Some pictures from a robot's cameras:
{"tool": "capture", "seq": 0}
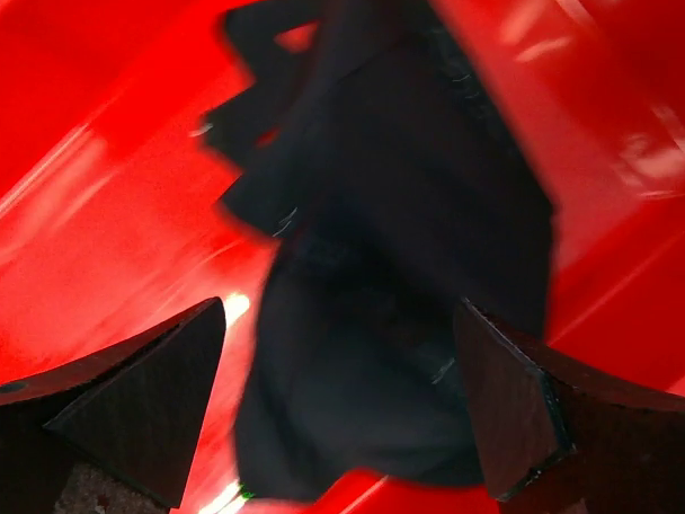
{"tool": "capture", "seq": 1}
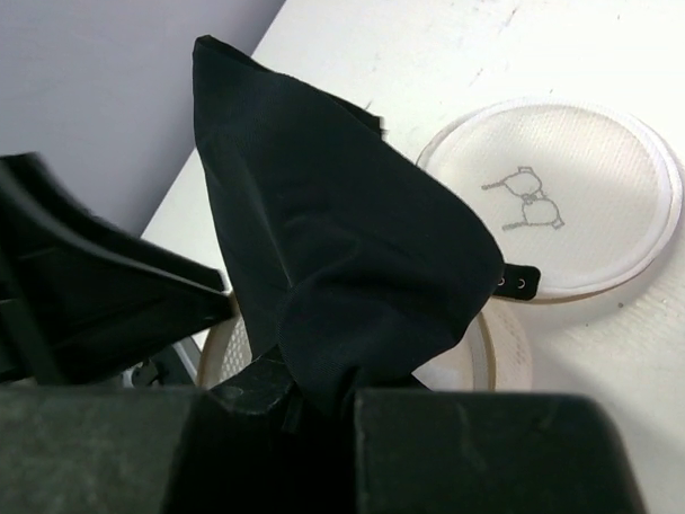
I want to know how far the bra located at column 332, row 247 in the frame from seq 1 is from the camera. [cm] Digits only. 10.4
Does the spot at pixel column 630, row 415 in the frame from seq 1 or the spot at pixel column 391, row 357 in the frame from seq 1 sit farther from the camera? spot at pixel column 630, row 415 in the frame from seq 1
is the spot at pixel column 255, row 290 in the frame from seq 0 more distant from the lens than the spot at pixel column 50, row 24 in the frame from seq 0 yes
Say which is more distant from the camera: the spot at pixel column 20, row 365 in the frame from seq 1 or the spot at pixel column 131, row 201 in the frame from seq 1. spot at pixel column 131, row 201 in the frame from seq 1
